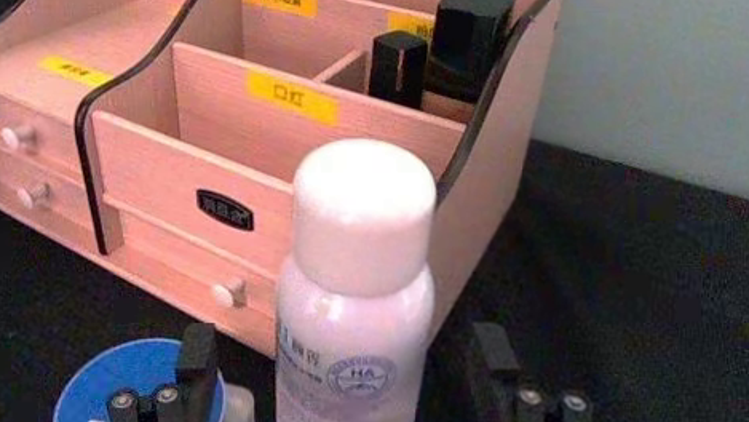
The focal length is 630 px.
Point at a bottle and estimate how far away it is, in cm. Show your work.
Position in the image: (355, 296)
Edges: (276, 306), (431, 309)
Apparent span = √((431 - 276)² + (309 - 306)²) = 155 px
Physical span ≈ 4.1 cm
Depth = focal length · physical span / apparent span = 630 · 4.1 / 155 = 16.7 cm
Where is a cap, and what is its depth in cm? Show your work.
Position in the image: (361, 191)
Edges: (362, 294), (366, 139)
Apparent span = √((366 - 362)² + (294 - 139)²) = 155 px
Physical span ≈ 3.9 cm
Depth = focal length · physical span / apparent span = 630 · 3.9 / 155 = 15.9 cm
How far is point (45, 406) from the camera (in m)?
0.259
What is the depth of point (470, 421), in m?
0.259
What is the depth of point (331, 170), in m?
0.154
